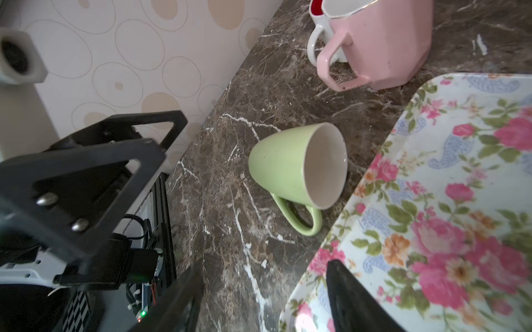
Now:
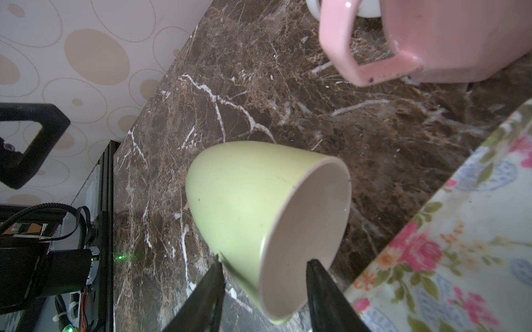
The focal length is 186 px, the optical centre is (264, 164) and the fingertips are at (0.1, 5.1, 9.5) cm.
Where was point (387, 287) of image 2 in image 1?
[374, 195]
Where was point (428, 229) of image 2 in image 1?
[389, 157]
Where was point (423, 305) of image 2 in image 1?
[393, 196]
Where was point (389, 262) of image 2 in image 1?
[371, 178]
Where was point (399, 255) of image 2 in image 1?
[376, 174]
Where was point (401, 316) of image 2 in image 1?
[382, 206]
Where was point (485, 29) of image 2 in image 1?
[386, 62]
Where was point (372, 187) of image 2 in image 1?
[359, 148]
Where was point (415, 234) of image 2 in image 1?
[381, 160]
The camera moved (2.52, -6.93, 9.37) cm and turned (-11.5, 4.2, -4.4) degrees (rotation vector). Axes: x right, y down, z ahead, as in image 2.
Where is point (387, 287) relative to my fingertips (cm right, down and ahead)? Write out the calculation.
Same point in image 1: (374, 195)
Lens distortion: small
Without the rotation = (374, 195) rotated by (11.5, -4.2, 4.4) degrees = (354, 164)
Disparity in y = 164 - 287 = -123 px
Pixels from centre = 164 - 164 = 0 px
Depth = (focal length * move down - pixels from centre * move ahead) / disparity = (186 * (-6.93) - 0 * 9.37) / (-123) = (-1288.98 - 0) / (-123) = -1288.98 / (-123) = 10.5 cm
Right of the camera ≈ 6.9 cm
Down from the camera ≈ 6.5 cm
From the fingertips = (right, down, depth) - fingertips = (6.9, 6.5, 10.5) - (0.1, 5.1, 9.5) = (6.8, 1.4, 1.0) cm
If I closed now, would that point be between the fingertips? no
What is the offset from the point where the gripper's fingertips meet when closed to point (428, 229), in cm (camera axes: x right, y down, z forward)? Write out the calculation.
Same point in image 1: (389, 157)
Lens distortion: small
Without the rotation = (389, 157) rotated by (11.5, -4.2, 4.4) degrees = (374, 129)
Disparity in y = 129 - 229 = -100 px
Pixels from centre = 129 - 164 = -35 px
Depth = (focal length * move down - pixels from centre * move ahead) / disparity = (186 * (-6.93) - (-35) * 9.37) / (-100) = (-1288.98 - (-327.95)) / (-100) = -961.03 / (-100) = 9.6 cm
Right of the camera ≈ 8.5 cm
Down from the camera ≈ 3.1 cm
From the fingertips = (right, down, depth) - fingertips = (8.5, 3.1, 9.6) - (0.1, 5.1, 9.5) = (8.4, -2.0, 0.1) cm
If I closed now, would that point be between the fingertips? no
